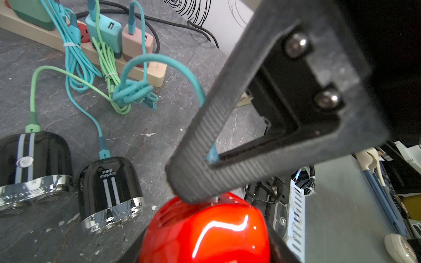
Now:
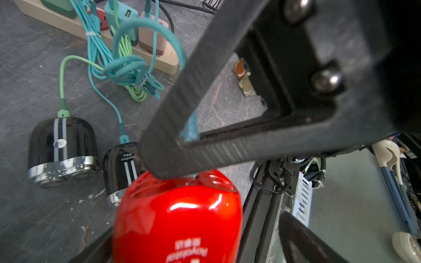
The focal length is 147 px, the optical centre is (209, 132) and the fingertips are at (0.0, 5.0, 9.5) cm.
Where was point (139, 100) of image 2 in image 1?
[122, 112]
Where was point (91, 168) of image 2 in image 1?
[64, 188]
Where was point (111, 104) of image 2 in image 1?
[91, 118]
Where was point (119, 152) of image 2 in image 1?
[98, 168]
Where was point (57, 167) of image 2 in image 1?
[18, 191]
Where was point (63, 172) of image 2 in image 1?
[27, 196]
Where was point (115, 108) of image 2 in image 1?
[95, 122]
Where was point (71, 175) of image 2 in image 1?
[37, 198]
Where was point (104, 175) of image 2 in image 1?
[79, 196]
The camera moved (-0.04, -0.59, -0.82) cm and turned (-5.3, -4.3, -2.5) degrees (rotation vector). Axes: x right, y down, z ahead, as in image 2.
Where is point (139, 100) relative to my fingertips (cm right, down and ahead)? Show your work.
Same point in image 1: (122, 112)
Lens distortion: small
Corrected for the turn = (122, 112) rotated by (5.3, 4.3, 2.5) degrees = (136, 96)
Disparity in y = 96 - 100 = -4 px, too small to triangulate
Estimated depth ≈ 24.3 cm
Right of the camera ≈ -11.5 cm
Down from the camera ≈ -5.1 cm
Offset = (right, down, depth) - fingertips = (-11.5, -5.1, 24.3) - (0.0, 5.0, 9.5) = (-11.5, -10.1, 14.8) cm
Between the fingers? no
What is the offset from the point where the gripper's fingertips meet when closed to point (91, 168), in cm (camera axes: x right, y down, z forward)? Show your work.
Same point in image 1: (64, 188)
Lens distortion: small
Corrected for the turn = (64, 188) rotated by (5.3, 4.3, 2.5) degrees = (86, 164)
Disparity in x = 86 - 91 = -5 px, too small to triangulate
Estimated depth ≈ 16.4 cm
Right of the camera ≈ -13.1 cm
Down from the camera ≈ 3.7 cm
Offset = (right, down, depth) - fingertips = (-13.1, 3.7, 16.4) - (0.0, 5.0, 9.5) = (-13.1, -1.3, 6.9) cm
Between the fingers? no
